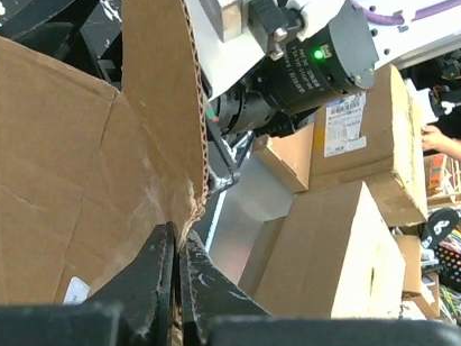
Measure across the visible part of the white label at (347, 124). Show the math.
True size ≈ 6.4 cm
Opposite edges: (326, 125), (360, 124)
Apparent size = √((360 − 326)² + (125 − 124)²) = 34 px
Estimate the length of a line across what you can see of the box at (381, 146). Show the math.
True size ≈ 19.8 cm
Opposite edges: (313, 151), (420, 144)
Apparent size = √((420 − 313)² + (151 − 144)²) = 107 px
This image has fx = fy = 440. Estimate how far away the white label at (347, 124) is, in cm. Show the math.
Distance from the camera = focal length × true size ÷ apparent size = 440 × 6.4 ÷ 34 = 82.8 cm
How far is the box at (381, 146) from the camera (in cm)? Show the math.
Distance from the camera = focal length × true size ÷ apparent size = 440 × 19.8 ÷ 107 = 81.4 cm
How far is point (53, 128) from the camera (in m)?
0.163
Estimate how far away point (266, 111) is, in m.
0.291
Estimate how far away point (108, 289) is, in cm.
9.0
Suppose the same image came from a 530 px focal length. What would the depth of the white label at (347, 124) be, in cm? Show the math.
Distance from the camera = focal length × true size ÷ apparent size = 530 × 6.4 ÷ 34 = 99.8 cm
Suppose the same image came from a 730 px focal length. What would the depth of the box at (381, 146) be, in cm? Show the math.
Distance from the camera = focal length × true size ÷ apparent size = 730 × 19.8 ÷ 107 = 135.1 cm
